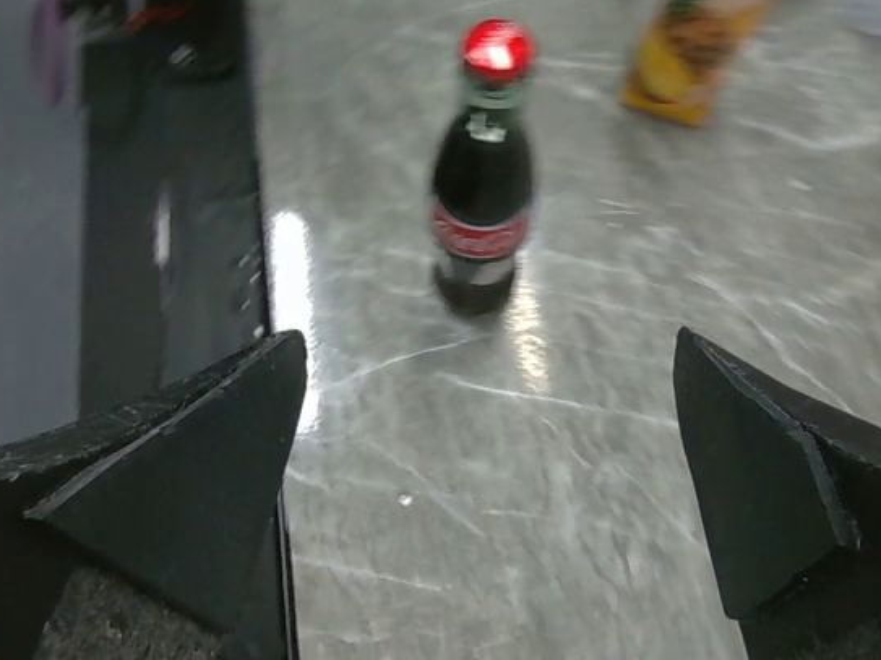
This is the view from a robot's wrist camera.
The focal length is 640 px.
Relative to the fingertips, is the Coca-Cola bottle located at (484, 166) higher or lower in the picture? higher
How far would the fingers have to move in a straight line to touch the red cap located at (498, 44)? 13.1 cm
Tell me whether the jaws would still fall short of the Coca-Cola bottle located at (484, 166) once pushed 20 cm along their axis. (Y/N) N
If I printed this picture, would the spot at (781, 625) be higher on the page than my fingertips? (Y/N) N
